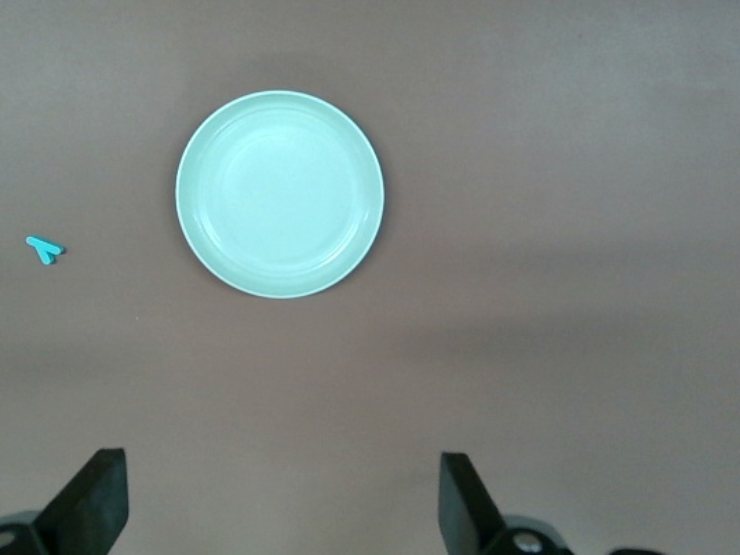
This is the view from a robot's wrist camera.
- What's the fingertip-to-target distance if the target is the mint green plate @ (x=280, y=194)? Use a full sentence.
- Right now, the mint green plate @ (x=280, y=194) is 39.1 centimetres from the gripper tips.
